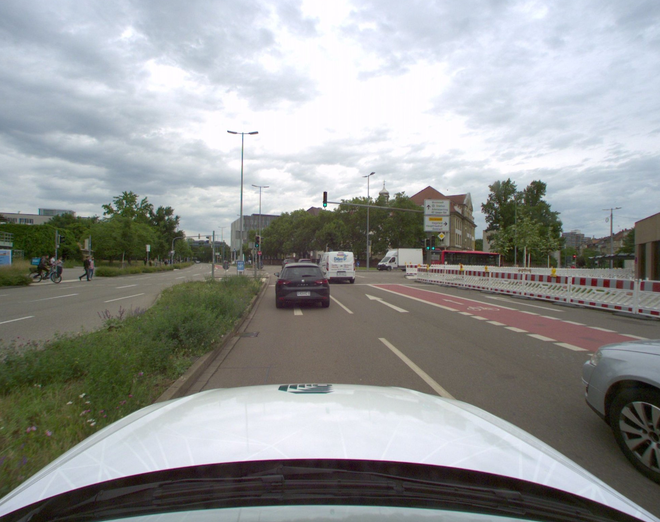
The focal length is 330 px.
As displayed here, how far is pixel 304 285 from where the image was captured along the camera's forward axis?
9.51m

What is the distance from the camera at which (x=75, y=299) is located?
39.7 ft

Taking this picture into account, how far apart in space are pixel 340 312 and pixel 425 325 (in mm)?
2643

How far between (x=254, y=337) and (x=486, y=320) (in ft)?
18.9

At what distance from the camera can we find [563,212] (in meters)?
77.0

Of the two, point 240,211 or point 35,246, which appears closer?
point 240,211

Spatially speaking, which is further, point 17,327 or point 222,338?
point 17,327

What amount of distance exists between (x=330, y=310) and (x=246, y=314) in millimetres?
2875

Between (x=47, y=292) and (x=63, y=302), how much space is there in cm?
561

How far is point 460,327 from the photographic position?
7.72 metres

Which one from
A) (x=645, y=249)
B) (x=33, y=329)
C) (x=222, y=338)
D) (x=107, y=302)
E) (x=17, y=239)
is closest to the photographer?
(x=222, y=338)

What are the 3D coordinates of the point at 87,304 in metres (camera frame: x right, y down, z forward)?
(-8.19, 1.46, 10.41)

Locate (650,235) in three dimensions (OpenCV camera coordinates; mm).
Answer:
(21406, -1722, 24100)

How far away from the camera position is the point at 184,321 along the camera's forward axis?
16.8 feet

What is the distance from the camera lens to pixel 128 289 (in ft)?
54.2

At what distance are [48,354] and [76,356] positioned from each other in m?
0.32

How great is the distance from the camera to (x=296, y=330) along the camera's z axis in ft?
23.9

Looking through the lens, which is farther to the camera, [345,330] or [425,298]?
[425,298]

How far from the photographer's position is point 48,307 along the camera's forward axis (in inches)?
390

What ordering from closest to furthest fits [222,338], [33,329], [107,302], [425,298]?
[222,338]
[33,329]
[107,302]
[425,298]

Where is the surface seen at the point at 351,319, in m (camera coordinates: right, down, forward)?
(0.53, 1.52, 8.65)

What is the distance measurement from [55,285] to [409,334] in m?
23.5

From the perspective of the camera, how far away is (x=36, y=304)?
10.8 m
